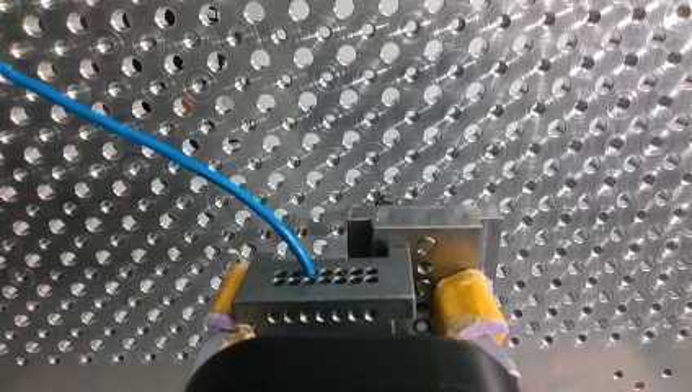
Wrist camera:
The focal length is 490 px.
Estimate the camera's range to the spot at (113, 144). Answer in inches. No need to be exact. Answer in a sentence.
It's roughly 10 in from the lens.

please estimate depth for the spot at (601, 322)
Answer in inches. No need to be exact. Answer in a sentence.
Its depth is about 12 in.

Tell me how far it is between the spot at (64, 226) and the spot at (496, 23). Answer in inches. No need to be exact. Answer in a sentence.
That's roughly 10 in.

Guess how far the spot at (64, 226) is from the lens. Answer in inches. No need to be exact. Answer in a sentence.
Its depth is about 10 in.

